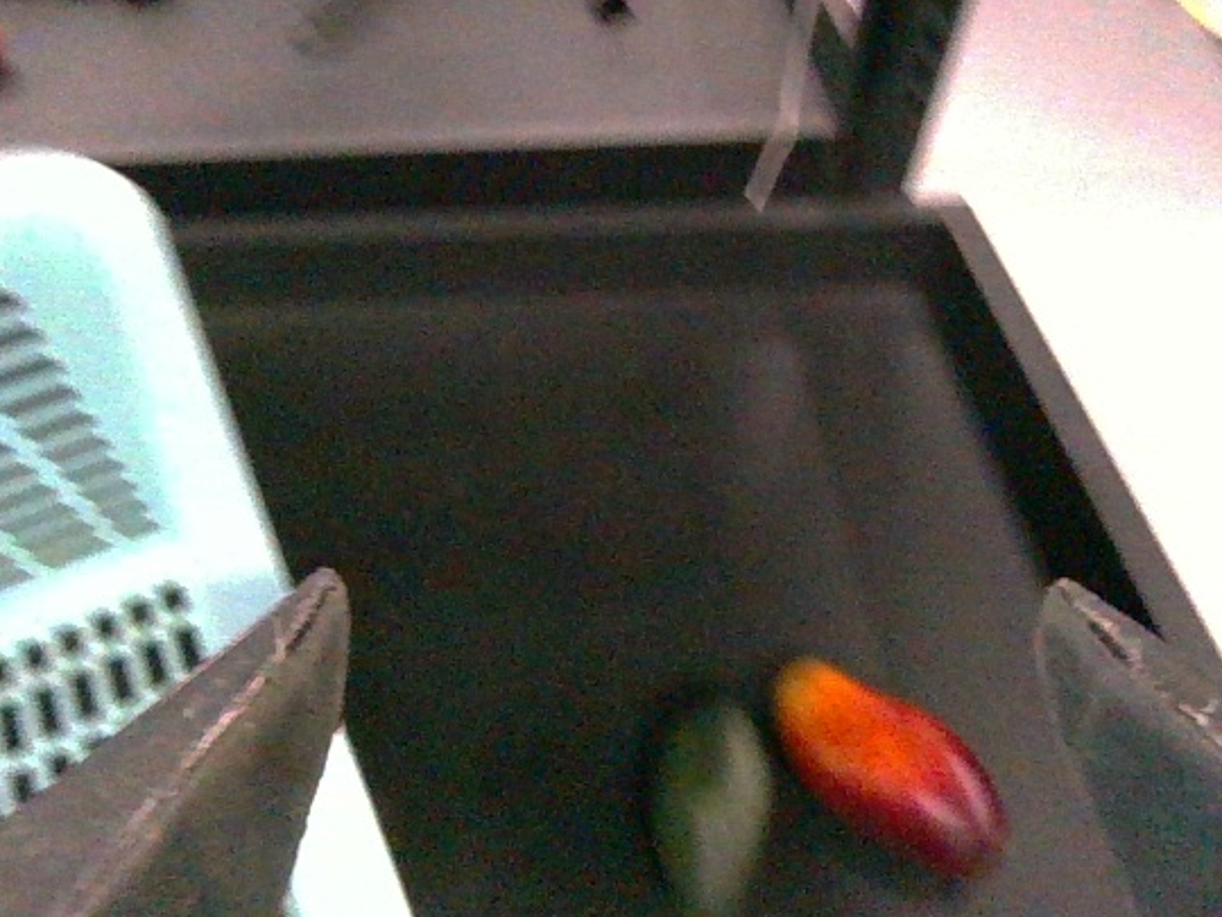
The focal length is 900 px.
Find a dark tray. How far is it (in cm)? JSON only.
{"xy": [530, 467], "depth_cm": 61.0}
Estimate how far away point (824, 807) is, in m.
0.454
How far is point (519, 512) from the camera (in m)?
0.584
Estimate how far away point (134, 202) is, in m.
0.260
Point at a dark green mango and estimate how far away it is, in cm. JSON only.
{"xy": [709, 811], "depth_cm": 41.2}
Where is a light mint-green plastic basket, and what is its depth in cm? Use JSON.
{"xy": [30, 374], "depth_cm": 28.3}
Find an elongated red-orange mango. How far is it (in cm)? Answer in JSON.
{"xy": [890, 766], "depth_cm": 42.5}
